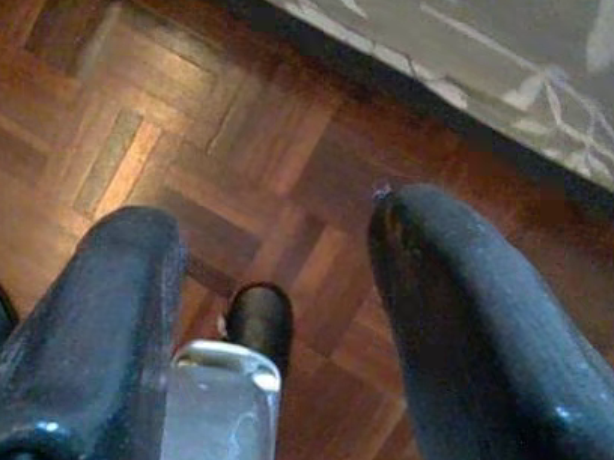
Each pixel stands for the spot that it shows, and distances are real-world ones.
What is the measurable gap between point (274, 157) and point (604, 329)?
404mm

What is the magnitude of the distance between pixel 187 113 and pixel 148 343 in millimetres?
609

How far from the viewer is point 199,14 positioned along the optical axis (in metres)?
0.633

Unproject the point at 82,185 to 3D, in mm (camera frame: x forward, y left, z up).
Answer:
(657, 247, 48)

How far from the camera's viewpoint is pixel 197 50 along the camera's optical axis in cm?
63.7

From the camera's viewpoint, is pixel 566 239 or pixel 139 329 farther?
pixel 566 239

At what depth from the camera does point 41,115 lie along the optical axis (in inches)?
25.53

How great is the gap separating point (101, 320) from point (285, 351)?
1.971 ft

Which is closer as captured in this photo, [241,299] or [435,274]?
[435,274]

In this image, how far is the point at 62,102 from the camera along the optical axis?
2.123 feet

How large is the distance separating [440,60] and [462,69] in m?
0.016

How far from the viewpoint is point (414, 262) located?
3.21 inches

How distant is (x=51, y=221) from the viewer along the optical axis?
0.661m

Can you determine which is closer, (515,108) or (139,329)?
(139,329)

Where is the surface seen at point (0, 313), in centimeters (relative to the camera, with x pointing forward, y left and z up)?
(64.2, 33.6, -9.1)

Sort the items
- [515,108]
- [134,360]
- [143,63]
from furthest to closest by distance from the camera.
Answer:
[143,63], [515,108], [134,360]

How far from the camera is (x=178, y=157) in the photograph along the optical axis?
65.1cm

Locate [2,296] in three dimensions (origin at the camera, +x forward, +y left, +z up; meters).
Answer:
(0.659, 0.342, -0.075)

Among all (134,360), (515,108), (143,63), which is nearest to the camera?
(134,360)

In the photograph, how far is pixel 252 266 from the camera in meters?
0.662

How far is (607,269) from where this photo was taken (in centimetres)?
66.0

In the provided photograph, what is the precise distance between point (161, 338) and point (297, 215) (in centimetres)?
58.4

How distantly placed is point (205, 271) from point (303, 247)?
11.1 centimetres
